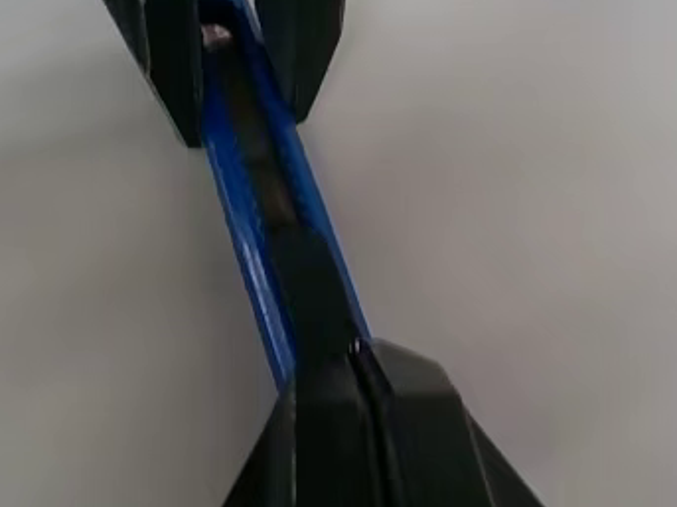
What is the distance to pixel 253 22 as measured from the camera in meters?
0.14

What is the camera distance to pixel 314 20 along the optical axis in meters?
0.12

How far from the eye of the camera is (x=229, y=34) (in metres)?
0.14

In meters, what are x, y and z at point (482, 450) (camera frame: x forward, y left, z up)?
(0.069, -0.013, -0.018)

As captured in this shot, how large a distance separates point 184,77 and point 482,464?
7.4 centimetres

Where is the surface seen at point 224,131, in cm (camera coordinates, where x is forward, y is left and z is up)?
(12.5, 1.8, 1.9)

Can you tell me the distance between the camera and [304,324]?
0.302 ft

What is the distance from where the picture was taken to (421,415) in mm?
68

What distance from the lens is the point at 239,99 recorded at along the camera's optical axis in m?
0.13

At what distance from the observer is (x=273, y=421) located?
0.236 ft

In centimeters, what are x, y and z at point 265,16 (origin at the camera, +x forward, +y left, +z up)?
(12.5, 1.2, 3.7)

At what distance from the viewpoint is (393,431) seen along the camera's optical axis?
67 millimetres

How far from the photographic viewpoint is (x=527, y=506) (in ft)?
0.21
